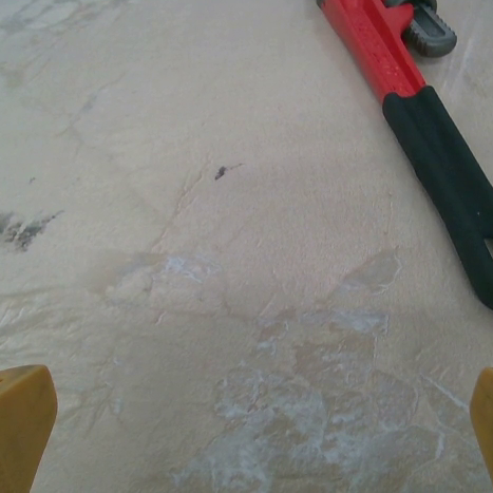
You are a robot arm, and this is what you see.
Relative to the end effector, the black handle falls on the right.
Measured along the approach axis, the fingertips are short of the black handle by 8 cm.
